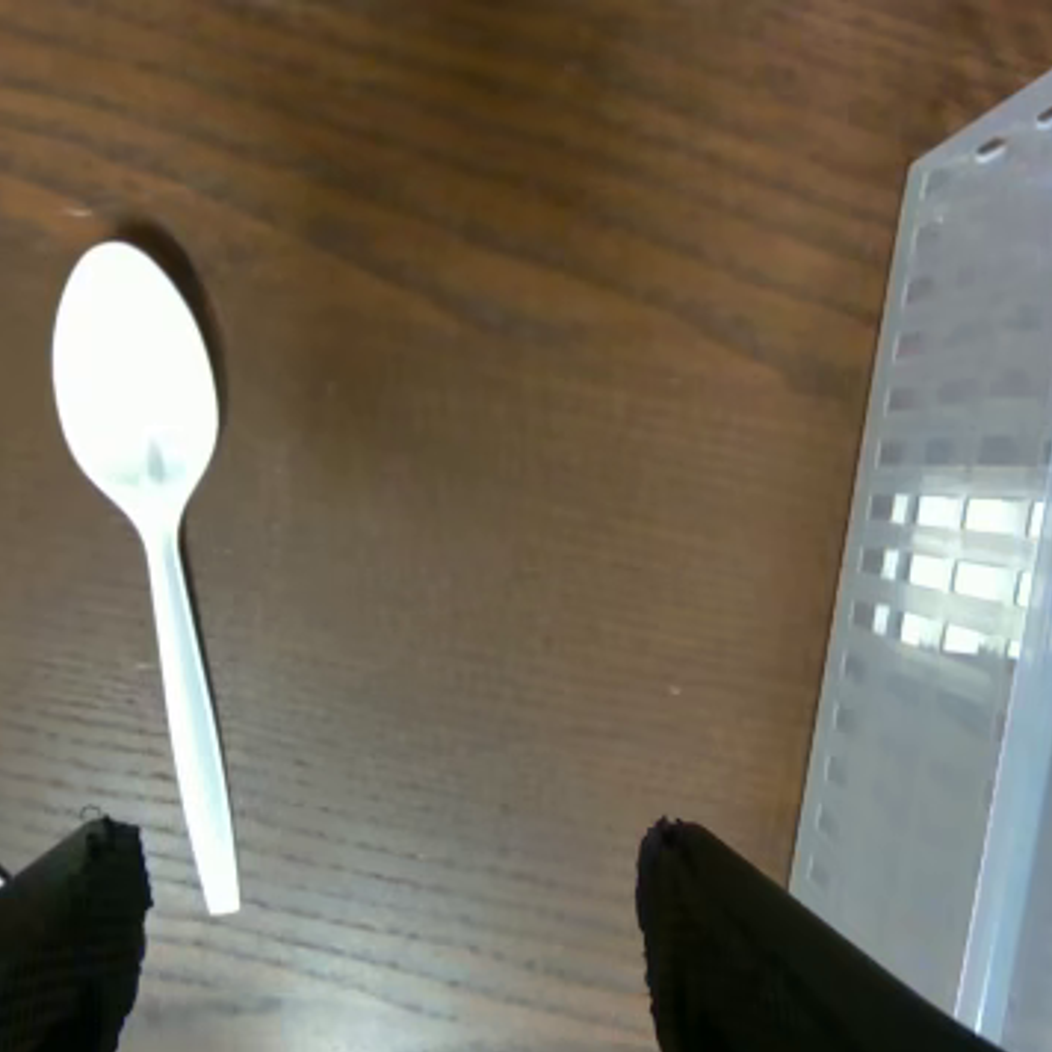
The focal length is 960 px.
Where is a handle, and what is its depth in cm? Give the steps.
Pixel: (181, 663)
Opposite edges: (160, 532), (224, 914)
Span in the image = √((224 - 160)² + (914 - 532)²) = 387 px
True span ≈ 10.1 cm
Distance from the camera = focal length · true span / span in the image = 960 · 10.1 / 387 = 25.1 cm
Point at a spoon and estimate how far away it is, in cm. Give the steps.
Pixel: (134, 388)
Opposite edges: (105, 243), (239, 910)
Span in the image = √((239 - 105)² + (910 - 243)²) = 680 px
True span ≈ 17.1 cm
Distance from the camera = focal length · true span / span in the image = 960 · 17.1 / 680 = 24.1 cm
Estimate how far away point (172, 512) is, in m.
0.238
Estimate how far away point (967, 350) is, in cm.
20.7
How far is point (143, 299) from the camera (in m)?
0.229
